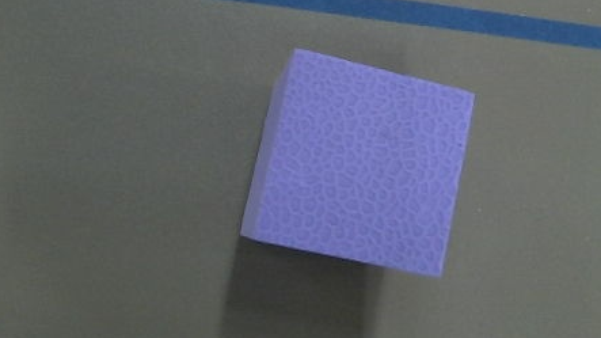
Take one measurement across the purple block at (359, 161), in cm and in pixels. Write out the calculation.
Real span ≈ 6.1 cm
Endpoints: (340, 257), (379, 68)
Apparent span = √((379 − 340)² + (257 − 68)²) = 193 px
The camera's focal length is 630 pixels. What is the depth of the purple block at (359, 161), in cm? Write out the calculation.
Depth = focal length × real span / apparent span = 630 × 6.1 / 193 = 19.9 cm
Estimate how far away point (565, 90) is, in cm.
27.2
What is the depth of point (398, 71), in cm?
26.1
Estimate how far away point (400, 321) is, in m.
0.255
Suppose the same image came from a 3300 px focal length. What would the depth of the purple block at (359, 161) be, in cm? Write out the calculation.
Depth = focal length × real span / apparent span = 3300 × 6.1 / 193 = 104.3 cm
